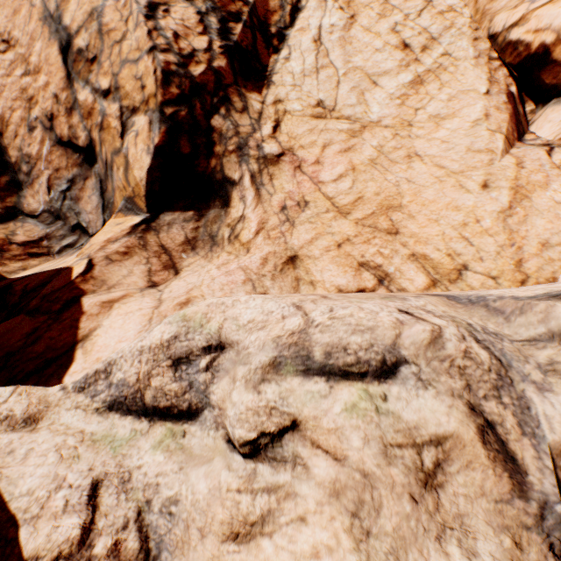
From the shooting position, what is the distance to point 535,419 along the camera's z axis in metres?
2.44

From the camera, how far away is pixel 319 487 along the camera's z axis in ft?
8.95

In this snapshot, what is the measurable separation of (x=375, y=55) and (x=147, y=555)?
16.3m

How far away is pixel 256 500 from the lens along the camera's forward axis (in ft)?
9.72

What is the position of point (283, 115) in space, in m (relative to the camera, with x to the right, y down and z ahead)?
(0.12, -6.64, 11.27)

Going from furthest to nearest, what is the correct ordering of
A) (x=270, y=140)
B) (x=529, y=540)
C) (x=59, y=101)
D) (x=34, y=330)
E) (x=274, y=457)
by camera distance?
(x=59, y=101) > (x=270, y=140) > (x=34, y=330) > (x=274, y=457) > (x=529, y=540)

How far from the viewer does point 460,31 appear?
1164cm

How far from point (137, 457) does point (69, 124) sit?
13.9 metres

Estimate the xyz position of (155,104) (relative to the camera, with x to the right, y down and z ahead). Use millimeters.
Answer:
(-4356, -6129, 9781)

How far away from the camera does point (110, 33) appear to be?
421 inches

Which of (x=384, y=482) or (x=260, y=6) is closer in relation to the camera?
(x=384, y=482)

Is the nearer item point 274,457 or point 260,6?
point 274,457

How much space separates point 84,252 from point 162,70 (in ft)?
22.3

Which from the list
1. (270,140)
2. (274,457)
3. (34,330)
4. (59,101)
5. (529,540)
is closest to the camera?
(529,540)

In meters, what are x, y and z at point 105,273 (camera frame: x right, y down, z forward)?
(-4.90, -0.21, 7.87)

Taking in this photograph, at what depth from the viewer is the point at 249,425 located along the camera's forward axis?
323 cm

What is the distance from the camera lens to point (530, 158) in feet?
28.6

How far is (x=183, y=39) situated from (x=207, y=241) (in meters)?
7.63

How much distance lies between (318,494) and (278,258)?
20.7 feet

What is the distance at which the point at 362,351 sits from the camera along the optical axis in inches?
114

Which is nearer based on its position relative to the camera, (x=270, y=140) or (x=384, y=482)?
(x=384, y=482)

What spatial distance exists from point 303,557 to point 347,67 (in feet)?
49.3

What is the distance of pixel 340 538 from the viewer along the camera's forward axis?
232cm
